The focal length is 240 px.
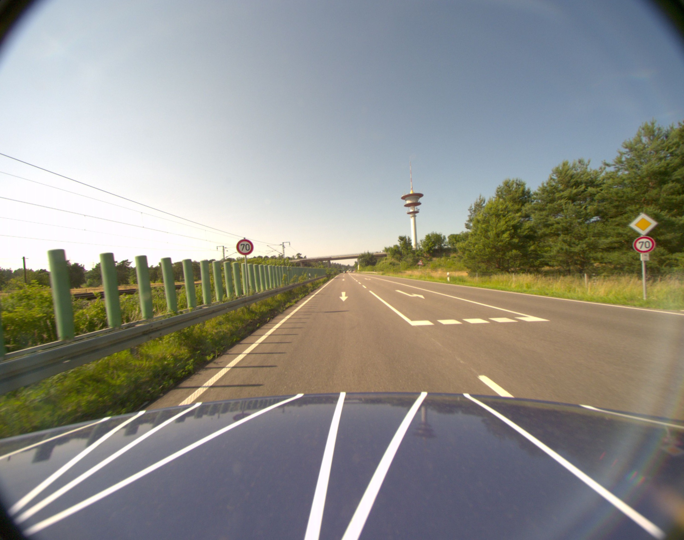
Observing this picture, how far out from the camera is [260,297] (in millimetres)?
9464

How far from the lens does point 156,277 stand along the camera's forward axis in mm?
4973

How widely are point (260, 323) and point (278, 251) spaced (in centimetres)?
4676

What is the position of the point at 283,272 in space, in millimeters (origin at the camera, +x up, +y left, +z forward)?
(10, 3729, 15042)

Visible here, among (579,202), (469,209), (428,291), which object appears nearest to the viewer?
(428,291)

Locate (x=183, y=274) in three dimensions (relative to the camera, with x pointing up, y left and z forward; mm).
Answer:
(-33, 3789, 5694)

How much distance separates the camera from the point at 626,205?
19.3 m

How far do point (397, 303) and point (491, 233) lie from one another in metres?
17.5

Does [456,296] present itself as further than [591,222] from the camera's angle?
No

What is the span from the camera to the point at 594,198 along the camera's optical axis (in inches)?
848

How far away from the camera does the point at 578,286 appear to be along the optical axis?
12.1m

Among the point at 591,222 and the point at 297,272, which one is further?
the point at 591,222

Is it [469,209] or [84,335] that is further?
[469,209]

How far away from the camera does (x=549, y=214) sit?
23055mm

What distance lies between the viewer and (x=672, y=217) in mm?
17951

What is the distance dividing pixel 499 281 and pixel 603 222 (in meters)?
11.2

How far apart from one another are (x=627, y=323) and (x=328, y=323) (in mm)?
8261

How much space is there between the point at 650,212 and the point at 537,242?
30.6 ft

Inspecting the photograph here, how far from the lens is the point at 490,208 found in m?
25.0

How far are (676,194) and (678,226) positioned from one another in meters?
4.41

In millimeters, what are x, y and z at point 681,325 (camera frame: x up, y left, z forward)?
(-1360, -8761, 6219)

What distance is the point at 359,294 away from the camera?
16.3 meters

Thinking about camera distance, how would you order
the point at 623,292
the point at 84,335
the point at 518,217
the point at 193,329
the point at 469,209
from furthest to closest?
the point at 469,209 > the point at 518,217 > the point at 623,292 > the point at 84,335 > the point at 193,329
